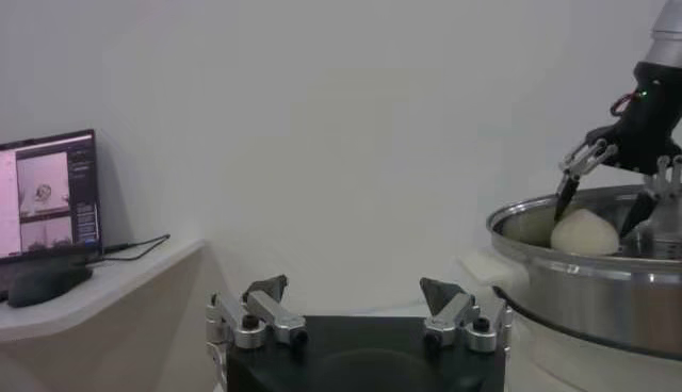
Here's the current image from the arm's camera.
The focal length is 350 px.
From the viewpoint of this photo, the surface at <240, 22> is 0.65 m away.
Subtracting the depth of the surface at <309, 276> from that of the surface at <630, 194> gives -0.27 m.
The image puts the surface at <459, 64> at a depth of 0.63 m.
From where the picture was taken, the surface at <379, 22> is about 0.63 m away.
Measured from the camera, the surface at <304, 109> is 0.67 m away.
